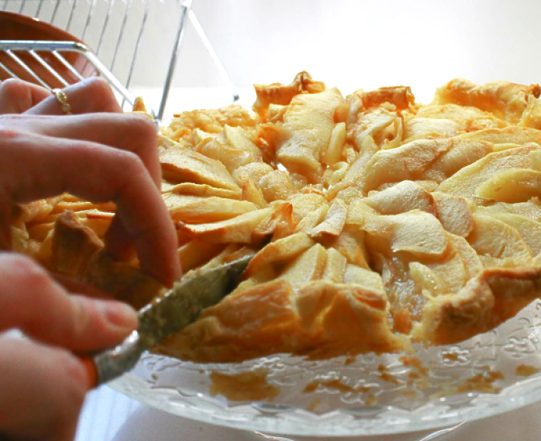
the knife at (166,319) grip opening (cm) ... 1.8
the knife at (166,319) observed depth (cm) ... 40.0
